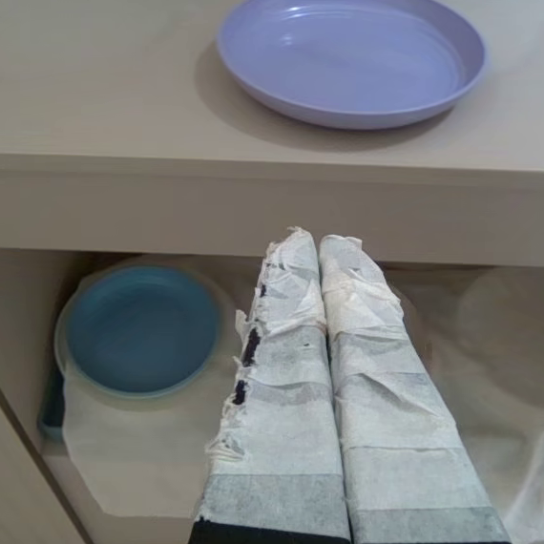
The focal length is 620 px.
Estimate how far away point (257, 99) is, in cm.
42.8
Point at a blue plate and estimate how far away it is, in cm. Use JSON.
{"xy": [142, 326], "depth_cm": 83.2}
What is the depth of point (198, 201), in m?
0.43
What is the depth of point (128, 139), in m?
0.42
